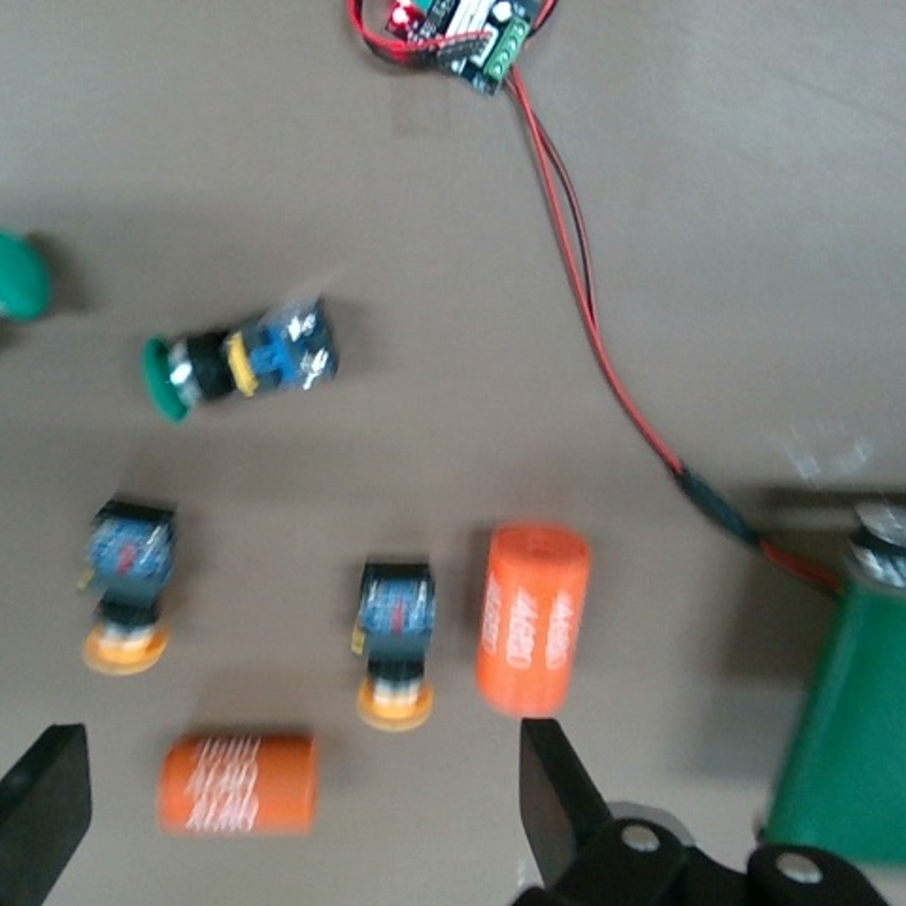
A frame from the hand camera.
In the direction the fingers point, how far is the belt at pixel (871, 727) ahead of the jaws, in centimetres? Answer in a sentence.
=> In the pointing direction, the distance still to close between the jaws and the belt at pixel (871, 727) is 14.8 cm.
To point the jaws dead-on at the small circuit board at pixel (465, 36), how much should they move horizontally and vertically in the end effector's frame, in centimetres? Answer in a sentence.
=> Aligning the claw with the small circuit board at pixel (465, 36) in the gripper's frame takes 5.1 cm right and 20.9 cm up.
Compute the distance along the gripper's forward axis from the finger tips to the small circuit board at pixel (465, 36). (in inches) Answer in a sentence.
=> The fingertips would come level with the small circuit board at pixel (465, 36) after a forward move of 4.8 in.
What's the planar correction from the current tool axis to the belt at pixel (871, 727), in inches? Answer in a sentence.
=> Aligning the claw with the belt at pixel (871, 727) in the gripper frame takes 9.3 in right and 2.7 in down.
